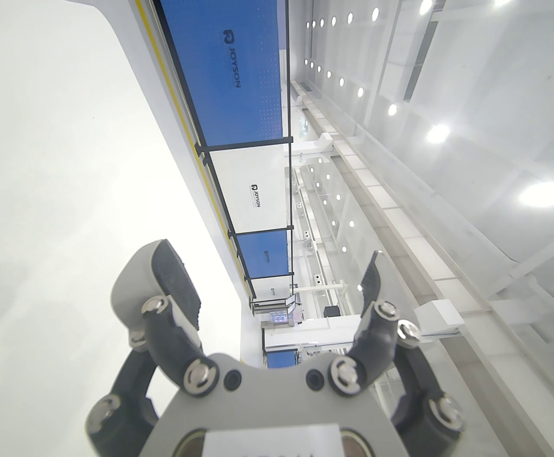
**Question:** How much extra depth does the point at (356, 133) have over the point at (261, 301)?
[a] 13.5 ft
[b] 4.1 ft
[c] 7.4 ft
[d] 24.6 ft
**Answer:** [b] 4.1 ft

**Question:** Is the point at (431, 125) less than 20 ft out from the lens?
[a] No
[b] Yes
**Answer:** [b] Yes

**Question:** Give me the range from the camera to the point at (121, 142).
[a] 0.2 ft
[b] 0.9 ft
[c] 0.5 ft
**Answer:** [b] 0.9 ft

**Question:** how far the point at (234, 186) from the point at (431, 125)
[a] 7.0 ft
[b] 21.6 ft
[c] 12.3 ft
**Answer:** [c] 12.3 ft

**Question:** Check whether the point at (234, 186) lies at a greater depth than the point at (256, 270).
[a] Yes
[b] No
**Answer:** [b] No

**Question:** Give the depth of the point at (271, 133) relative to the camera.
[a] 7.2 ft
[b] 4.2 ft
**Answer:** [a] 7.2 ft

